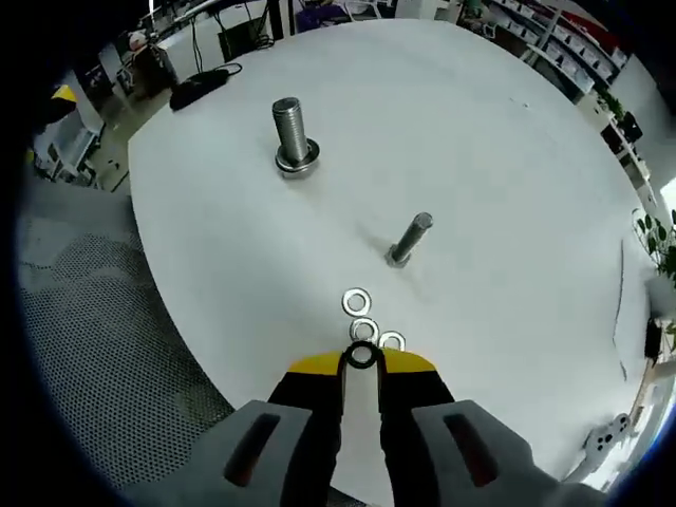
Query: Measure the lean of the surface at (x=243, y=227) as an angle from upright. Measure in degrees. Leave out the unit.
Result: 90
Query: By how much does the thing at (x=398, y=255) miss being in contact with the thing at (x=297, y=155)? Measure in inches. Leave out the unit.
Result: 3.2
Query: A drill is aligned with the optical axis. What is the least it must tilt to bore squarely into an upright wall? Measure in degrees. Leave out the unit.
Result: 73
